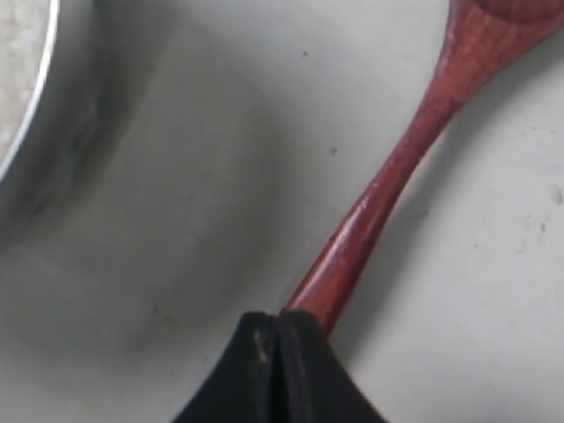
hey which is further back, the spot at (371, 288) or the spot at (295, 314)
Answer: The spot at (371, 288)
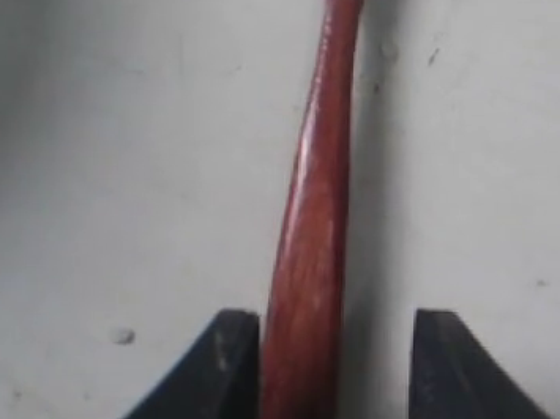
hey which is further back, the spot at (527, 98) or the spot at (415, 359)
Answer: The spot at (527, 98)
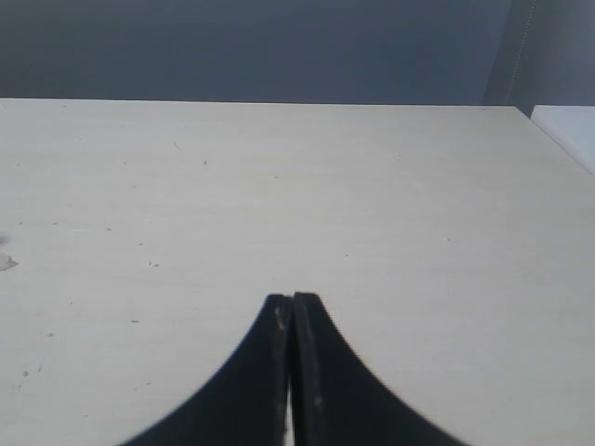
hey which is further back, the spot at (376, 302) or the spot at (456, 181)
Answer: The spot at (456, 181)
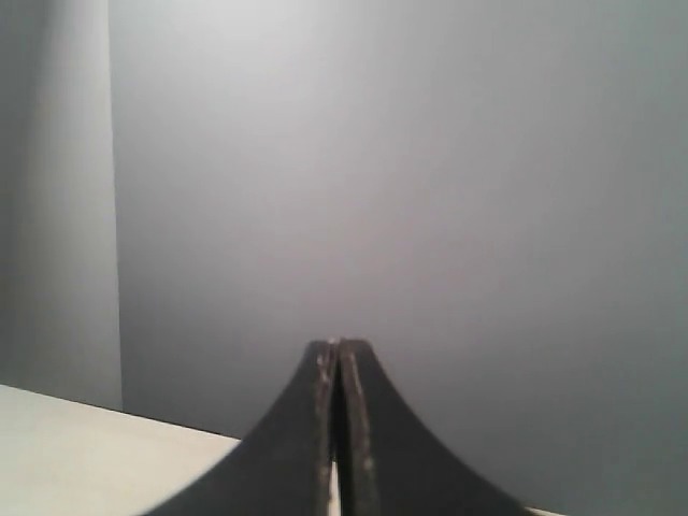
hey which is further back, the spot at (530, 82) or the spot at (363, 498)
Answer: The spot at (530, 82)
